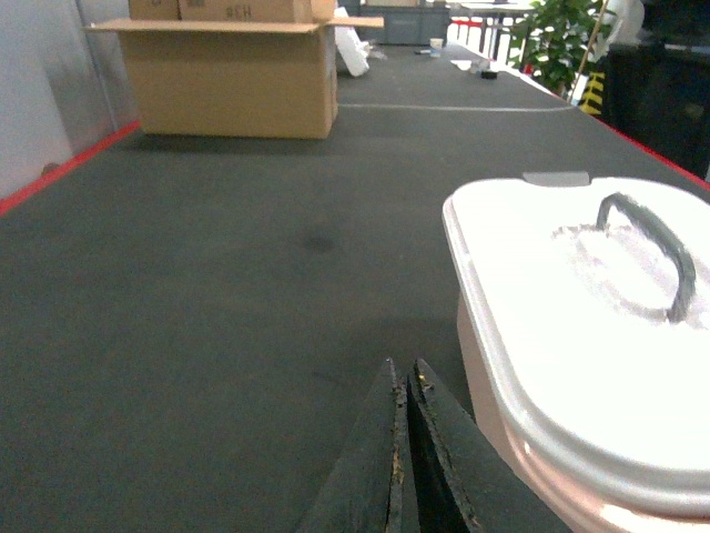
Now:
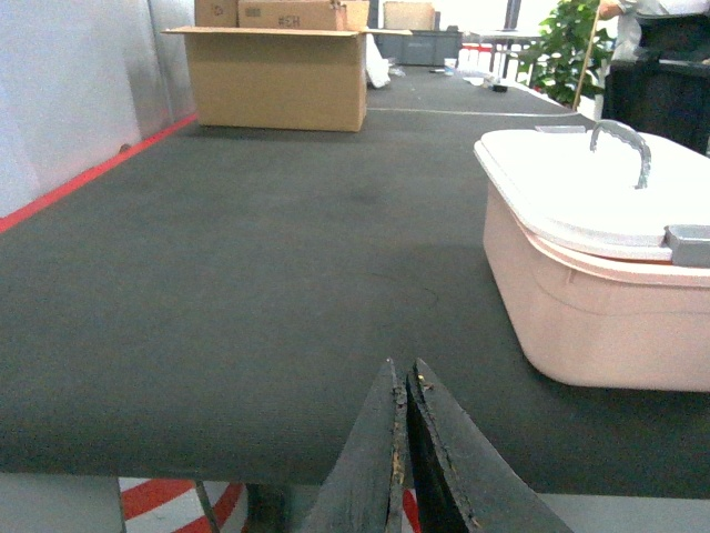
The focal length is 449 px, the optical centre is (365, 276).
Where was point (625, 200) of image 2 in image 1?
[656, 365]
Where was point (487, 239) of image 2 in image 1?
[461, 327]
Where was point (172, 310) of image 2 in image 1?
[34, 453]
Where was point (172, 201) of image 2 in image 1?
[84, 252]
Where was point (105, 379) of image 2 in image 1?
out of view
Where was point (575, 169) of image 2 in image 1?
[577, 273]
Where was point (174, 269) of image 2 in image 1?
[57, 372]
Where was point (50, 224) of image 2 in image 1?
out of view
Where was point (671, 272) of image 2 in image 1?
out of view
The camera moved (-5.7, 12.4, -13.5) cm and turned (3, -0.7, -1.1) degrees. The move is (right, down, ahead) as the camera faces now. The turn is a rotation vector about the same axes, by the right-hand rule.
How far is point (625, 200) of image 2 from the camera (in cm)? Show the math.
Same point in image 1: (656, 365)
Lens distortion: small
With the camera's turn undone = (656, 365) rotated by (-3, 0.7, 1.1) degrees = (665, 396)
Shift in y = 396 - 200 = 196 px
Pixels from centre = 396 - 276 = 120 px
Depth = (focal length * move down - pixels from centre * move ahead) / shift = (449 * 12.4 - 120 * (-13.5)) / 196 = (5567.6 - (-1620)) / 196 = 7187.6 / 196 = 36.7 cm
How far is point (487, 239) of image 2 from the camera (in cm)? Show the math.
Same point in image 1: (461, 327)
Lens distortion: small
With the camera's turn undone = (461, 327) rotated by (-3, 0.7, 1.1) degrees = (466, 353)
Shift in y = 353 - 239 = 114 px
Pixels from centre = 353 - 276 = 77 px
Depth = (focal length * move down - pixels from centre * move ahead) / shift = (449 * 12.4 - 77 * (-13.5)) / 114 = (5567.6 - (-1039.5)) / 114 = 6607.1 / 114 = 58.0 cm
